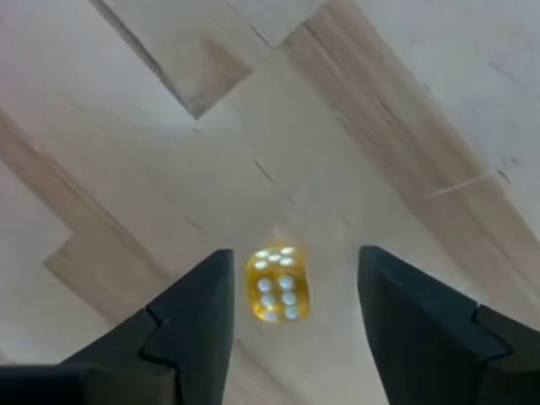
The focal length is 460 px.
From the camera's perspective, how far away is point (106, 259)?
120mm

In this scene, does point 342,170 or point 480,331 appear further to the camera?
point 342,170

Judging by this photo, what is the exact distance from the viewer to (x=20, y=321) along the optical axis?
0.126 metres

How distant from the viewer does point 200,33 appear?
10.2 centimetres

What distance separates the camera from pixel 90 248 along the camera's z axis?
11.9cm

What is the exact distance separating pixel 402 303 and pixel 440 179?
4.1 centimetres

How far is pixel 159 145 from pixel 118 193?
0.054 feet

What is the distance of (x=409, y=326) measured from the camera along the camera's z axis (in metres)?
0.078

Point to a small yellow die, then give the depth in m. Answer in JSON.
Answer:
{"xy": [279, 283], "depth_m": 0.109}

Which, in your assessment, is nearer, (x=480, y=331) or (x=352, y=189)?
(x=480, y=331)

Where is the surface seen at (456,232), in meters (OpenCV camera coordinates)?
(0.045, 0.007, 0.112)

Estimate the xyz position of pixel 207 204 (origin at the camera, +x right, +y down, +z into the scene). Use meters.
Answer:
(-0.016, 0.000, 0.114)

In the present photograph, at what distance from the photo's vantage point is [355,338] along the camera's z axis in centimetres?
12.2

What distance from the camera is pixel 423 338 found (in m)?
0.073

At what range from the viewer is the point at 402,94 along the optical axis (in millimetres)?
104

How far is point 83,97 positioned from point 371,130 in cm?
6.9

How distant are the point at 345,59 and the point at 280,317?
62 mm

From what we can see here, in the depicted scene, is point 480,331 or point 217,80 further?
point 217,80
